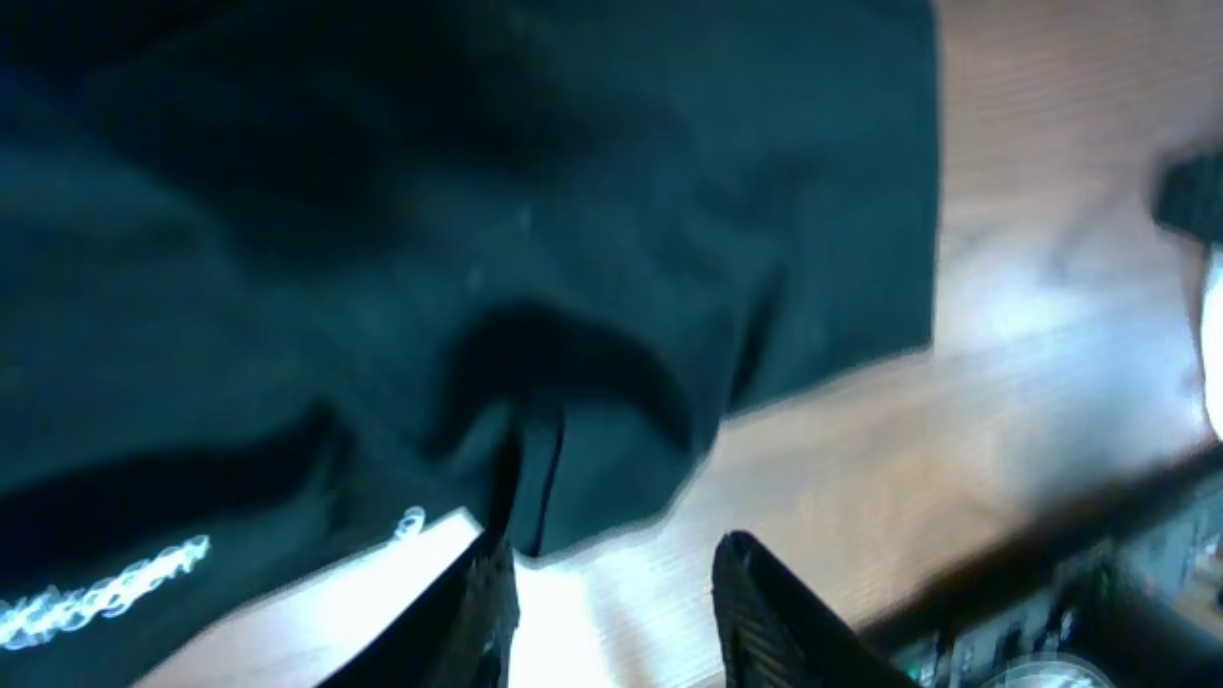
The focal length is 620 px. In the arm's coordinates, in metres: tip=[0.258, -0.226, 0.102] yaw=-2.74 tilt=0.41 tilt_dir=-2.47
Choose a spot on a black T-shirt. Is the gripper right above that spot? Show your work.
Black T-shirt: at (430, 245)
Where the gripper would land: (484, 356)
Gap right in the image ≈ -0.012 m
Gap up in the image ≈ 0.032 m
Image right, in the arm's axes = (cos(yaw), sin(yaw)) = (cos(-2.74), sin(-2.74)) = (-0.920, -0.391)
Image up, in the arm's axes = (-sin(yaw), cos(yaw)) = (0.391, -0.920)
Move = gap right × image right + gap up × image up = -0.012 × (-0.920, -0.391) + 0.032 × (0.391, -0.920) = (0.024, -0.025) m
Target = tip + move = (0.258, -0.226) + (0.024, -0.025) = (0.282, -0.251) m
Distance to move = √(0.024² + (-0.025)²) = 0.035 m
Lined up (within 0.02 m)? 0.035 ≥ 0.02, so no
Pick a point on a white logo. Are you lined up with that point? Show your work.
White logo: at (58, 612)
Where the gripper would land: (484, 356)
Gap right in the image ≈ -0.105 m
Gap up in the image ≈ -0.045 m
Image right, in the arm's axes = (cos(yaw), sin(yaw)) = (cos(-2.74), sin(-2.74)) = (-0.920, -0.391)
Image up, in the arm's axes = (-sin(yaw), cos(yaw)) = (0.391, -0.920)
Move = gap right × image right + gap up × image up = -0.105 × (-0.920, -0.391) + (-0.045) × (0.391, -0.920) = (0.079, 0.082) m
Target = tip + move = (0.258, -0.226) + (0.079, 0.082) = (0.337, -0.144) m
Distance to move = √(0.079² + 0.082²) = 0.114 m
Lined up (within 0.02 m)? 0.114 ≥ 0.02, so no
